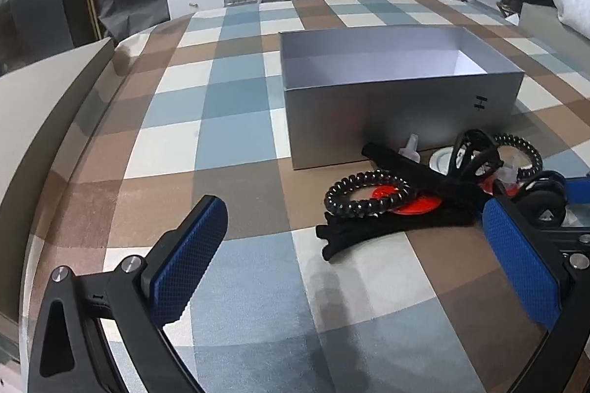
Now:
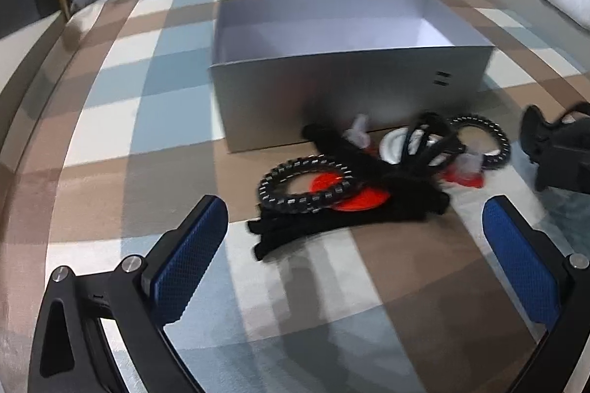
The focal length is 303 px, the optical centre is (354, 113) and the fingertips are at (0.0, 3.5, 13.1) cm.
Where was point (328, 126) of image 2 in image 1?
[384, 145]
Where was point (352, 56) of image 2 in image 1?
[399, 84]
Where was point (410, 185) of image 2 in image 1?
[459, 192]
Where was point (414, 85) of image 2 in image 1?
[456, 108]
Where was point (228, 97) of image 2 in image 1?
[298, 120]
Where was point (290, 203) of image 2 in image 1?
[358, 209]
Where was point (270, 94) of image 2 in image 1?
[336, 117]
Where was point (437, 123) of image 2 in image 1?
[480, 138]
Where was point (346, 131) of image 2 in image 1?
[400, 149]
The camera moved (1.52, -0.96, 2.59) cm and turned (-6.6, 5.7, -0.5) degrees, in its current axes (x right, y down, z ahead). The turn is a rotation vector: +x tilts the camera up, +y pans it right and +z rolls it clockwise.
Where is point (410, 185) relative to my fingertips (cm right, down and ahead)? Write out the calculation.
Match in image 1: (459, 192)
Lens distortion: too large to triangulate
Depth by eye ≈ 14.5 cm
Right of the camera = (x − centre x) × depth ÷ focal length = (410 − 354) × 14.5 ÷ 303 = 2.7 cm
Down from the camera = (y − centre y) × depth ÷ focal length = (185 − 113) × 14.5 ÷ 303 = 3.4 cm
Offset = (right, down, depth) − fingertips = (2.7, 3.4, 14.5) − (0.0, 3.5, 13.1) = (2.7, -0.1, 1.4) cm
Is that point where the fingertips would close? maybe
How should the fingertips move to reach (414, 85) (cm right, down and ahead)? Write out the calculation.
Match in image 1: (456, 108)
Lens distortion: too large to triangulate
Depth by eye ≈ 18.6 cm
Right of the camera = (x − centre x) × depth ÷ focal length = (414 − 354) × 18.6 ÷ 303 = 3.7 cm
Down from the camera = (y − centre y) × depth ÷ focal length = (85 − 113) × 18.6 ÷ 303 = -1.7 cm
Offset = (right, down, depth) − fingertips = (3.7, -1.7, 18.6) − (0.0, 3.5, 13.1) = (3.7, -5.2, 5.5) cm
Is that point where the fingertips would close? no
